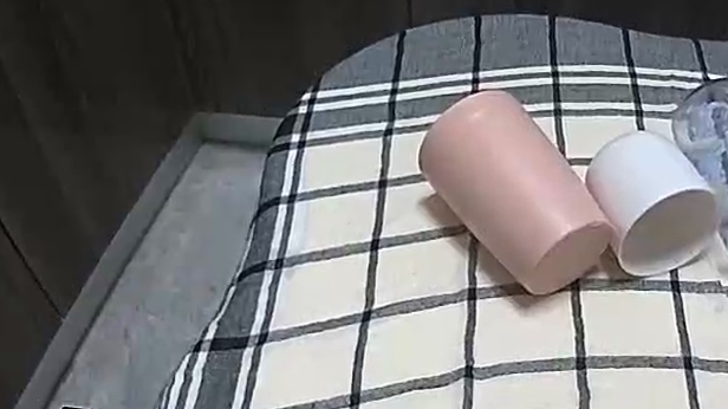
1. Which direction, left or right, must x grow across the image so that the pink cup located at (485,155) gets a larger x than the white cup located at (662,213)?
left
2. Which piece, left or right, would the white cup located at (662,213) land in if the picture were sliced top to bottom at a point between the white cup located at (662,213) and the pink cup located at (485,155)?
right
